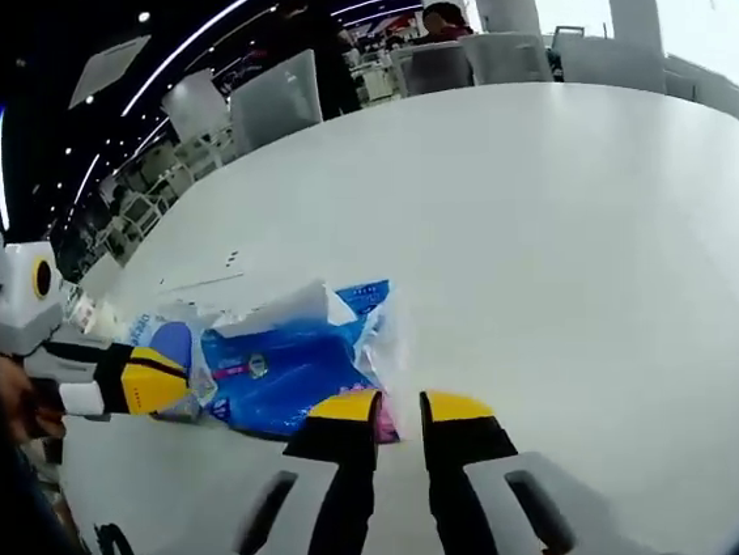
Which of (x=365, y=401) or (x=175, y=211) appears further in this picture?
(x=175, y=211)

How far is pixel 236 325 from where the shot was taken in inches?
6.17

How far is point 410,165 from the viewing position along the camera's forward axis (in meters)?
0.327

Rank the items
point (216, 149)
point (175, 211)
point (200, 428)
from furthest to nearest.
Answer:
point (216, 149) > point (175, 211) > point (200, 428)

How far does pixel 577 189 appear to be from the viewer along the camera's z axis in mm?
204

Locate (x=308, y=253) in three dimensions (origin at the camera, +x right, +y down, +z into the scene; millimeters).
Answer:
(-62, -24, 274)

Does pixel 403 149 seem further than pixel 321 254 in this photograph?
Yes

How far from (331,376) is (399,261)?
0.383 ft

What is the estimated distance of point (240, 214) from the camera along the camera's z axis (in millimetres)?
426

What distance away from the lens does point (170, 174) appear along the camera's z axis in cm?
301.7

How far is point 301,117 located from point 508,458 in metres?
0.974

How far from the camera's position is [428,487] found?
0.110 m

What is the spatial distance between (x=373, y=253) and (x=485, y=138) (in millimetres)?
246

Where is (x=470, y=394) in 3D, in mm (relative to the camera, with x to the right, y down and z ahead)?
(55, 66, 136)

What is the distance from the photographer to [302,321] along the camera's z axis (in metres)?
0.135

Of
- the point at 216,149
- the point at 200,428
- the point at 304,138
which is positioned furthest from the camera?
the point at 216,149

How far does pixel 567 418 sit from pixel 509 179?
230 mm

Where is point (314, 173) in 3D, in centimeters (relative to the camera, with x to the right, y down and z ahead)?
(-9.1, -16.7, 41.9)

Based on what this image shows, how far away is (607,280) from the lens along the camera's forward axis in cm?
14.0

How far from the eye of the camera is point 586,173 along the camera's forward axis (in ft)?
0.700

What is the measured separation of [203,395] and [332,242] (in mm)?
189

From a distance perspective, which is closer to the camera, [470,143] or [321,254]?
[321,254]

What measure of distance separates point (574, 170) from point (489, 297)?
198 millimetres
